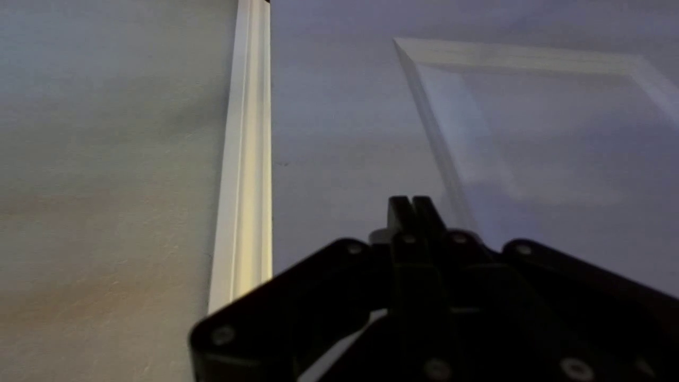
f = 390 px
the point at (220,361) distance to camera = 7.9 cm.
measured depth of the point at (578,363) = 7.0 cm.
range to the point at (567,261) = 11.6 cm.
